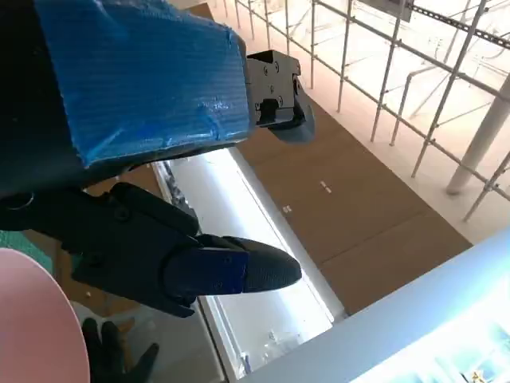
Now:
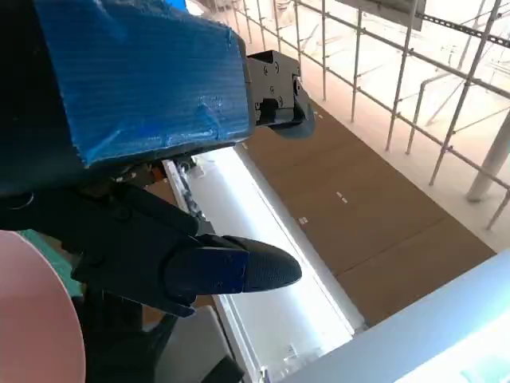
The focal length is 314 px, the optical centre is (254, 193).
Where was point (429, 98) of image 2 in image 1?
[415, 90]
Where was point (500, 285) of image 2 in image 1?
[475, 275]
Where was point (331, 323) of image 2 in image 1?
[312, 311]
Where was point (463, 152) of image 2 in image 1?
[444, 146]
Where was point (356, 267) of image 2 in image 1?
[338, 257]
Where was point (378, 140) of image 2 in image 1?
[364, 131]
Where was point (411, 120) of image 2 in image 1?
[396, 111]
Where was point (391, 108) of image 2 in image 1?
[377, 100]
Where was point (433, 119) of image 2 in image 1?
[418, 111]
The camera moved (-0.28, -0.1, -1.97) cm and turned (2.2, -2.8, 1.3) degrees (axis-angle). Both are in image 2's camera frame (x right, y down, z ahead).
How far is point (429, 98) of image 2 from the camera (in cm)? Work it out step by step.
Same point in image 1: (415, 90)
Lens distortion: small
Without the rotation = (415, 90) rotated by (-2.2, 2.8, -1.3) degrees = (430, 97)
Shift in x = 430 - 429 = 1 px, too small to triangulate
Depth by eye ≈ 271.0 cm
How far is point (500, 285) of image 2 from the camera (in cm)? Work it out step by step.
Same point in image 1: (475, 275)
Lens distortion: small
Without the rotation = (475, 275) rotated by (-2.2, 2.8, -1.3) degrees = (503, 286)
Shift in x = 503 - 500 = 3 px, too small to triangulate
Depth by eye ≈ 101.5 cm
